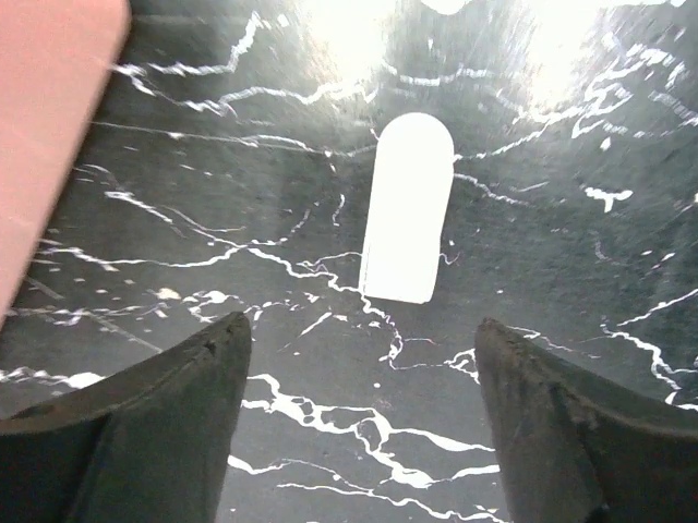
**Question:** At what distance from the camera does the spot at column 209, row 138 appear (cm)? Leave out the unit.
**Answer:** 18.2

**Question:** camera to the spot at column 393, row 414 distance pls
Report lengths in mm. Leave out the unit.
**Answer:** 220

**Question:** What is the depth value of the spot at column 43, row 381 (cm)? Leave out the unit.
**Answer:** 23.6

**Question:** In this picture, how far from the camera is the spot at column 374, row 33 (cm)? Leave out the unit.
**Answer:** 16.2

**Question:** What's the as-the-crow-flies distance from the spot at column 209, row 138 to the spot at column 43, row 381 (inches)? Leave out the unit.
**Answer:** 6.1

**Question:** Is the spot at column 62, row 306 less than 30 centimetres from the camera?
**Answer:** yes

